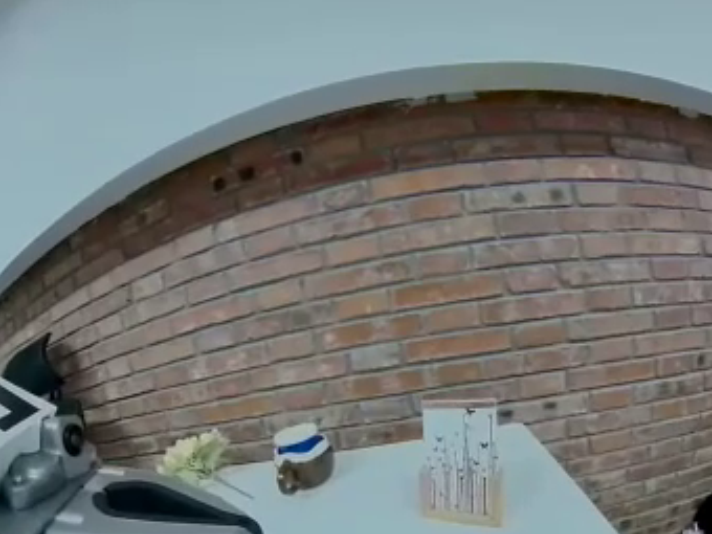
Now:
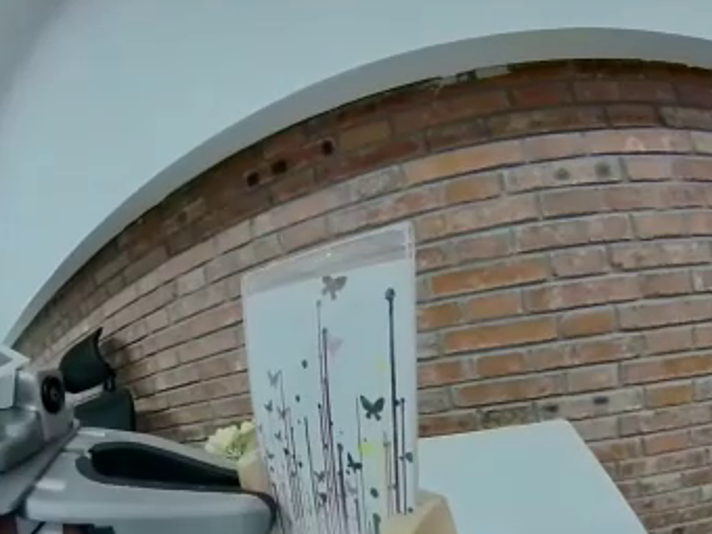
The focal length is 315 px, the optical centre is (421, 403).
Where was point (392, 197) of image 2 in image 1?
[359, 211]
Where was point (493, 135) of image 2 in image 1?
[457, 157]
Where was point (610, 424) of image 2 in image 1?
[559, 426]
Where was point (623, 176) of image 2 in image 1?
[573, 201]
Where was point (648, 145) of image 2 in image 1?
[597, 172]
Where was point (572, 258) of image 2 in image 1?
[525, 275]
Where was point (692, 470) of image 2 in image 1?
[635, 466]
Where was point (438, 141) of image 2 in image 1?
[405, 160]
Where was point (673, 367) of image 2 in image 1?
[615, 373]
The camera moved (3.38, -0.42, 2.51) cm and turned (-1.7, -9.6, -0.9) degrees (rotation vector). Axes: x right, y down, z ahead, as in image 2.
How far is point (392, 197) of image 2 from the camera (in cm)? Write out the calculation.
Match in image 1: (359, 211)
Lens distortion: too large to triangulate
Estimated depth ≈ 56.8 cm
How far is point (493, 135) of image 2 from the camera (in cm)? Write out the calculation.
Match in image 1: (457, 157)
Lens distortion: too large to triangulate
Estimated depth ≈ 49.5 cm
